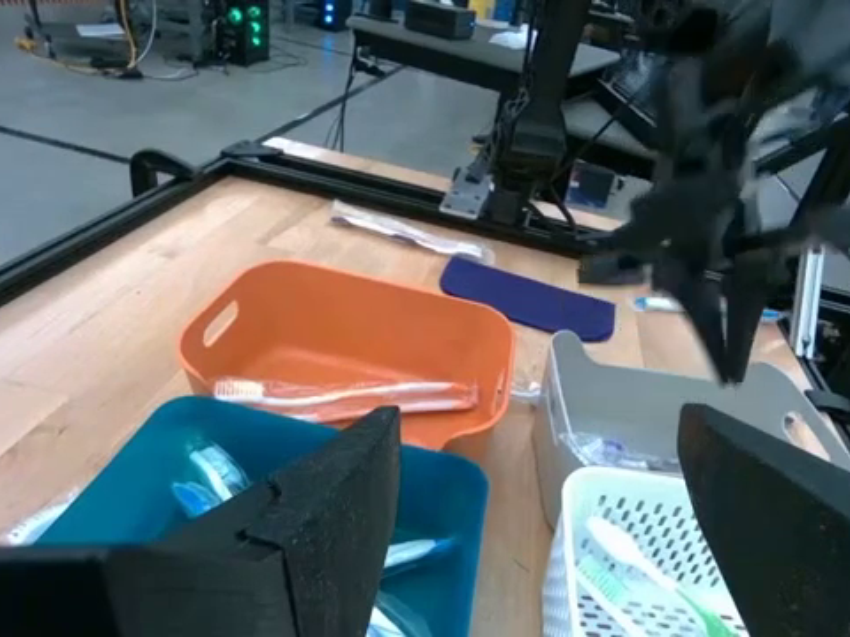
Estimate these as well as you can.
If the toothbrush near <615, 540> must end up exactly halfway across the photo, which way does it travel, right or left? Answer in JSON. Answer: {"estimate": "left"}
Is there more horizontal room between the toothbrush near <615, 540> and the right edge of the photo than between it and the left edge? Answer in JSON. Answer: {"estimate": "no"}
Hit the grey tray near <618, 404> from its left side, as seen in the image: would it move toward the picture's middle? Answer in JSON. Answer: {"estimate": "no"}
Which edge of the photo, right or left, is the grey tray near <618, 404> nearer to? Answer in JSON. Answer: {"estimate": "right"}
